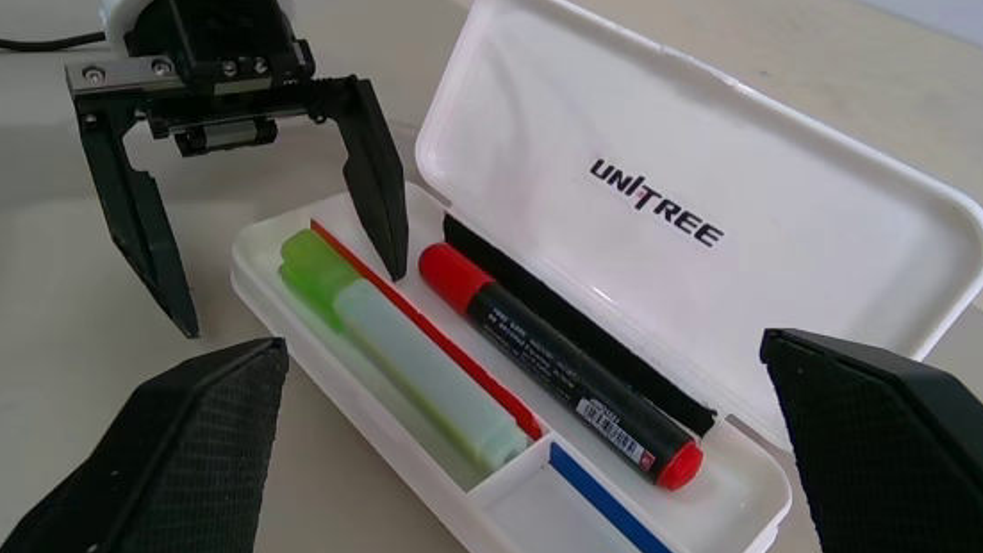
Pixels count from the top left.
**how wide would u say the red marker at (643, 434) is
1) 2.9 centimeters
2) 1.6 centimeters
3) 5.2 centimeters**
2

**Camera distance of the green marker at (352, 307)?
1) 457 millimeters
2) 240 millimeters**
2

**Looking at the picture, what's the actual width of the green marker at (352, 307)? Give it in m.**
0.018 meters

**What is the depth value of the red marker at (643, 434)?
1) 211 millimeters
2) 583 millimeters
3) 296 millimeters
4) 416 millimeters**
1

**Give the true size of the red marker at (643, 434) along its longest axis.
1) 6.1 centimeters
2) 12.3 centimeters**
2

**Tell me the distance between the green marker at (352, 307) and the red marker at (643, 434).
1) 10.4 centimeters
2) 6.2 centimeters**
1

